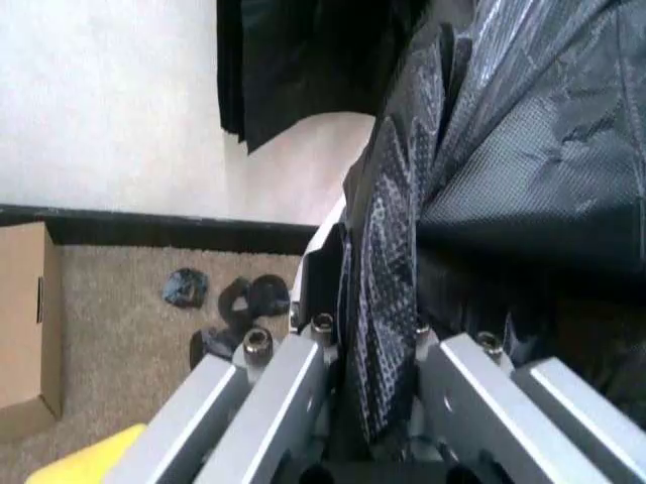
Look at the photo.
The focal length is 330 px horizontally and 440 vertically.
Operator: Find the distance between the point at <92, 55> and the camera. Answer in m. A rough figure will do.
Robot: 0.34
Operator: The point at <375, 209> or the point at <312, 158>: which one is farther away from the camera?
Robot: point at <312, 158>
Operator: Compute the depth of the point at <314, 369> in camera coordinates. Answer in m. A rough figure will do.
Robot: 0.08
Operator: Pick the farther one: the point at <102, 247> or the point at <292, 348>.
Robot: point at <102, 247>
